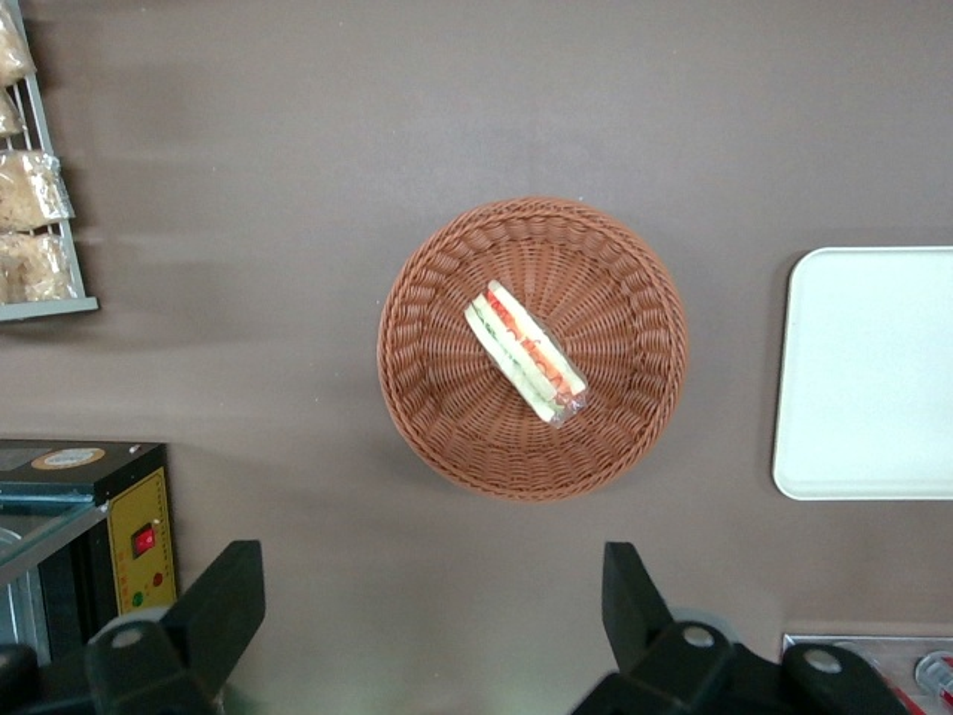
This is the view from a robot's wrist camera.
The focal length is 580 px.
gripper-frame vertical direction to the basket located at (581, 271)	up
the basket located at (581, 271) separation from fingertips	45 cm
